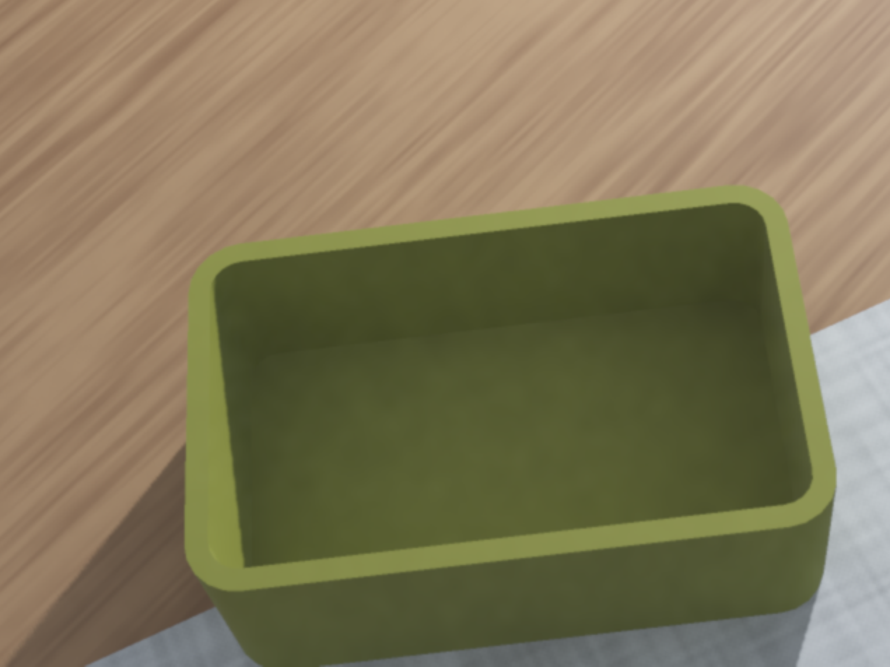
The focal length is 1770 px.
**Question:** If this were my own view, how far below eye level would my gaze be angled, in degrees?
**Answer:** 58

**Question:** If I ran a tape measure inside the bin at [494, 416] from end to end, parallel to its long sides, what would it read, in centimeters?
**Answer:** 18.5

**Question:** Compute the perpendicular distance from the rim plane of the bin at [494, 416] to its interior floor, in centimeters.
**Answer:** 6.1

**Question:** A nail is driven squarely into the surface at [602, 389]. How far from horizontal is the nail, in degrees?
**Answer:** 90

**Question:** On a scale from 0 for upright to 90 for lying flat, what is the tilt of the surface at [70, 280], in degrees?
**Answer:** 90

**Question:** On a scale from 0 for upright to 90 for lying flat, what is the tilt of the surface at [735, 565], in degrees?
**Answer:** 0

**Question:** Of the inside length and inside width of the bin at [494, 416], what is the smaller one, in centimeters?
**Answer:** 11.2

